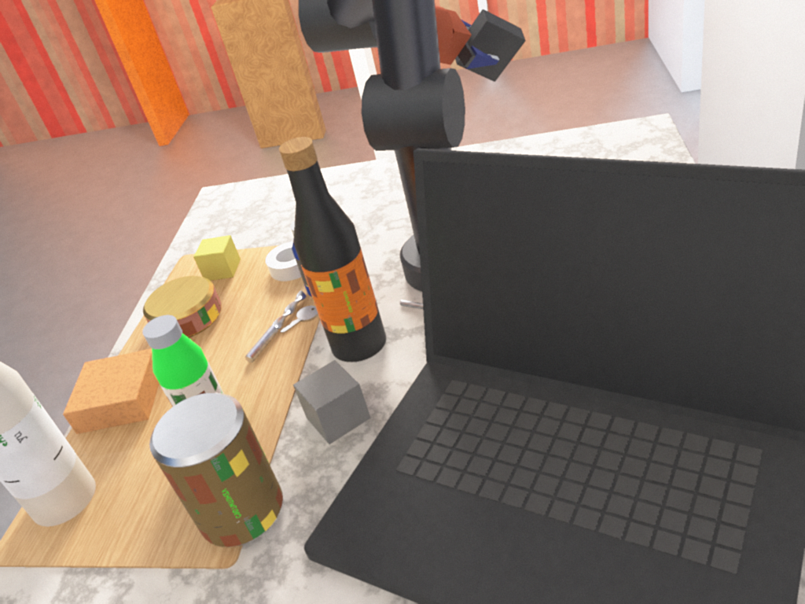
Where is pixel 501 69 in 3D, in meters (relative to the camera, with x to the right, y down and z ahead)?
(0.134, -0.313, 0.989)

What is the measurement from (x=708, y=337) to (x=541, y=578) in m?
0.221

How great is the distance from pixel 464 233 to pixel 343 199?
42.7cm

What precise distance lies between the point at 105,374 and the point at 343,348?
25.3 cm

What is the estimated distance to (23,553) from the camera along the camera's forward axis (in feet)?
2.095

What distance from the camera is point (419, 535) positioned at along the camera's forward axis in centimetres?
56.0

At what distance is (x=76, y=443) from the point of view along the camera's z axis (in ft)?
2.421

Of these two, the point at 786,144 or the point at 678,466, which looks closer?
the point at 678,466

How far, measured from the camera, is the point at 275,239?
983 mm

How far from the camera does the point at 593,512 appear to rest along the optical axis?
543mm

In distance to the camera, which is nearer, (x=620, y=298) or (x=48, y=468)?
(x=620, y=298)

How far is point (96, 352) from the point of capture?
8.111ft

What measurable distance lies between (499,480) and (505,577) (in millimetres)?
84

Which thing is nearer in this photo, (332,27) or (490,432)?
(490,432)

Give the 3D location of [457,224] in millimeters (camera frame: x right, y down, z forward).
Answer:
(47, -67, 637)

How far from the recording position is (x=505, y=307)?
0.644m

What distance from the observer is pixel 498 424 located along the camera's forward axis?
63.1 centimetres

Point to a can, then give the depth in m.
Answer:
(218, 469), 0.542 m
